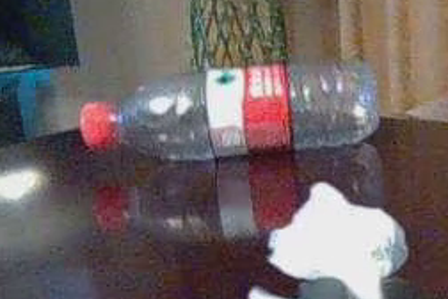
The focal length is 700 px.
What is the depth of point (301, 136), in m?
0.48
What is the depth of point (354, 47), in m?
2.58
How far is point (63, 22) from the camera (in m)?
2.25
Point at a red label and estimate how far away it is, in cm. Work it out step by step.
Position in the image: (265, 93)
Opposite edges: (263, 67), (268, 149)
Span in the image = √((268 − 263)² + (149 − 67)²) = 82 px
True span ≈ 5.7 cm
Distance from the camera = focal length × true span / span in the image = 700 × 5.7 / 82 = 48.7 cm
